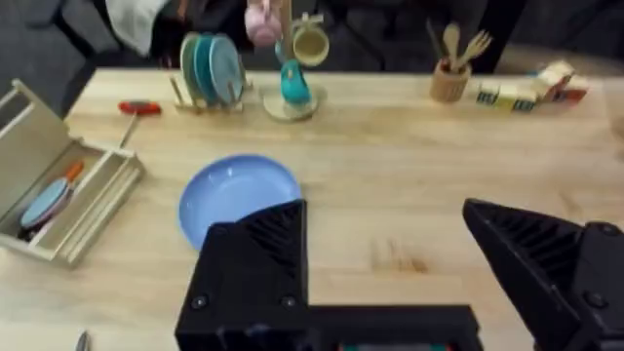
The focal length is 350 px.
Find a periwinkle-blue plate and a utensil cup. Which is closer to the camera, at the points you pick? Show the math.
Periwinkle-blue plate: at (235, 190), depth ≈ 54.8 cm
Utensil cup: at (450, 82), depth ≈ 61.4 cm
Depths: 54.8 < 61.4
Closer: periwinkle-blue plate
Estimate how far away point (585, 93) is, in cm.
63.0
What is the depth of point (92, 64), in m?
1.574
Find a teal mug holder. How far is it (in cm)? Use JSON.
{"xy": [293, 82], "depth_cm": 58.1}
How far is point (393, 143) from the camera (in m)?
0.600
